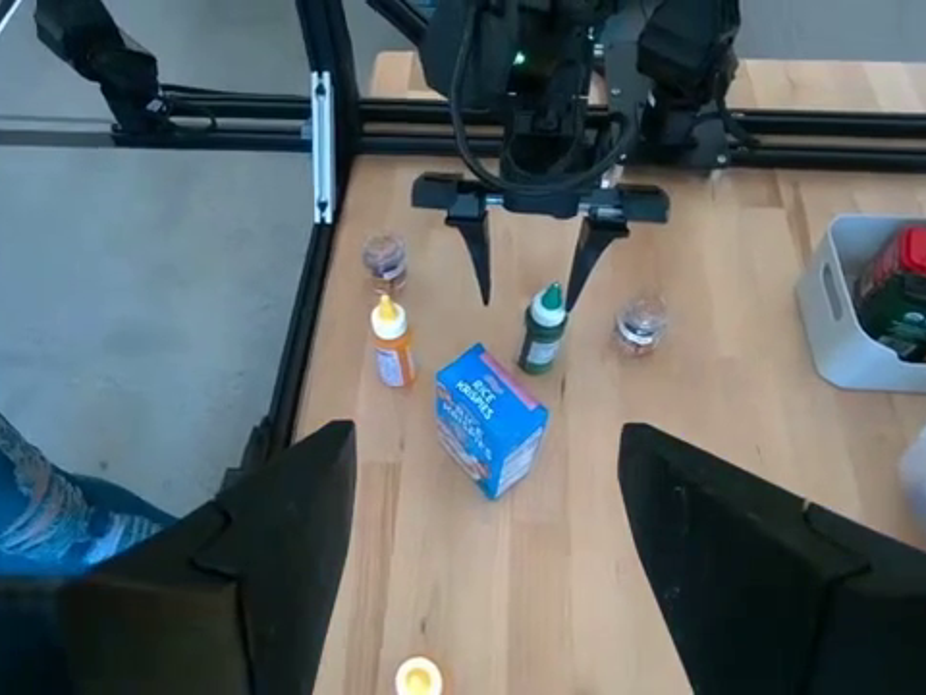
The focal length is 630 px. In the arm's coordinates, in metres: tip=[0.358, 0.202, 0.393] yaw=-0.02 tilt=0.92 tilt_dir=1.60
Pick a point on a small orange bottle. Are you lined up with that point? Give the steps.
Small orange bottle: pixel (388, 317)
Going straight down, the gripper lands at: (486, 664)
Gap right in the picture ≈ -0.068 m
Gap up in the picture ≈ 0.236 m
Picture right, in the arm's axes = (cos(yaw), sin(yaw)) = (cos(-0.02), sin(-0.02)) = (1.000, -0.020)
Picture up, in the arm's axes = (-sin(yaw), cos(yaw)) = (0.020, 1.000)
Move = gap right × picture right + gap up × picture up = -0.068 × (1.000, -0.020) + 0.236 × (0.020, 1.000) = (-0.063, 0.237) m
Goal = tip + move = (0.358, 0.202) + (-0.063, 0.237) = (0.295, 0.439) m
Distance to move = √((-0.063)² + 0.237²) = 0.245 m
Lined up (within 0.02 m)? 0.245 ≥ 0.02, so no
